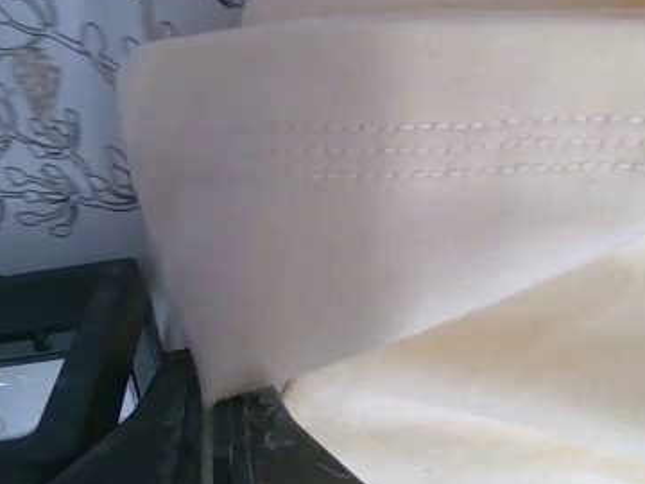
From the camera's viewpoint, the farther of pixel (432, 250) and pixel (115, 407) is pixel (432, 250).
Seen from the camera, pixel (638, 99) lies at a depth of 14.5 cm.
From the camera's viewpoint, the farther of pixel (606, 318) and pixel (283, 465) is pixel (606, 318).
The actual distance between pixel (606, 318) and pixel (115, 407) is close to 10.7 cm.
